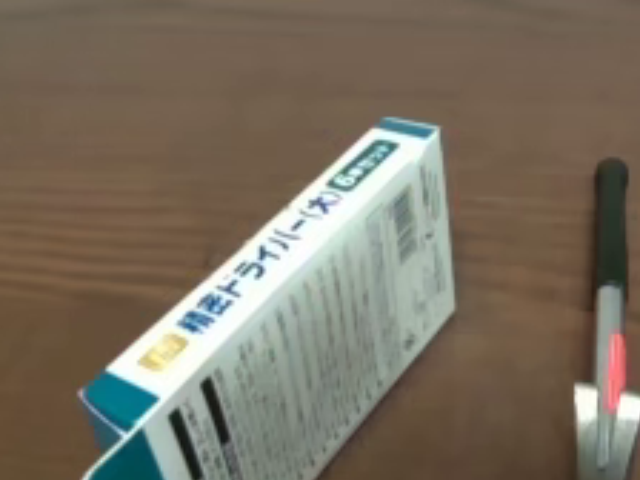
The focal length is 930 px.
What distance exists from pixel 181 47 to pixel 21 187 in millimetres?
131

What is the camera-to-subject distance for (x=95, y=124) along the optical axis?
0.448 metres

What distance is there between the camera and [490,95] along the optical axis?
43.5 centimetres

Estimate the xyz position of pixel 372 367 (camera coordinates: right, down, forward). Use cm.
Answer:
(1.6, 3.9, 29.1)

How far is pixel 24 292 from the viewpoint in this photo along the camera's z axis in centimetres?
36.2

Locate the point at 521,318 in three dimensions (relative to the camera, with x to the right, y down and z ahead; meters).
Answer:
(0.071, 0.027, 0.327)

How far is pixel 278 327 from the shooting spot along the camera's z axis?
242 mm

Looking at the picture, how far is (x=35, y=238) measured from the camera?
38.8 cm

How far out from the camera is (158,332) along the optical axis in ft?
0.753

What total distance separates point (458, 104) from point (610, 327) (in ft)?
0.600

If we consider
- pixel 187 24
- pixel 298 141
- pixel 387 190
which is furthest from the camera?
pixel 187 24

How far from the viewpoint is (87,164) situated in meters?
0.424

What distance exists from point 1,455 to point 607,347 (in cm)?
19.3

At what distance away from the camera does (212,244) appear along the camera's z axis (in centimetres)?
37.3

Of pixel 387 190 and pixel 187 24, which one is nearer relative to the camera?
pixel 387 190

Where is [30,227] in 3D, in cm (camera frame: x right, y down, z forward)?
(-12.2, -0.6, 39.3)

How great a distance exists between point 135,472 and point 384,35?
32.7 cm

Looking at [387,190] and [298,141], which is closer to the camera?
[387,190]

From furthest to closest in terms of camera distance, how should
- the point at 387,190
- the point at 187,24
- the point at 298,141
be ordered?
the point at 187,24
the point at 298,141
the point at 387,190

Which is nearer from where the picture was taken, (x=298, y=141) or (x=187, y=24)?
(x=298, y=141)

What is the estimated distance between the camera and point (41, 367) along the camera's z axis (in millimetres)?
332

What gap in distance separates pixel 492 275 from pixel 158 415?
0.167 meters

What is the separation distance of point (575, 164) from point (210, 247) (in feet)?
0.512
